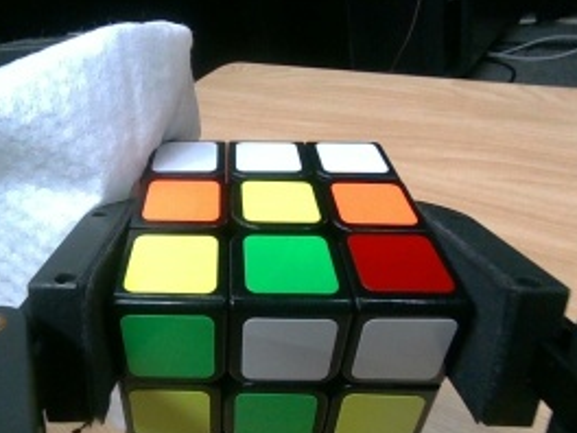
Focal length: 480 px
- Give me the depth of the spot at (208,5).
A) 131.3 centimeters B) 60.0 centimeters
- A)
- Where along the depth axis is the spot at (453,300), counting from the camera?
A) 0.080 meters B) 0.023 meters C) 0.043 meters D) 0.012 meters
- A)
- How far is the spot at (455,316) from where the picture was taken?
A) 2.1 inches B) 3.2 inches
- B)
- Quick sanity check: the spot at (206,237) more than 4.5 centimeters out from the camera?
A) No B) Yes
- B)
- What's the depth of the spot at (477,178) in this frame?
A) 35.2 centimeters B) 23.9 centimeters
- A)
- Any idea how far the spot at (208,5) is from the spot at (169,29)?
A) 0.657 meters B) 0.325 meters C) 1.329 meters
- C)
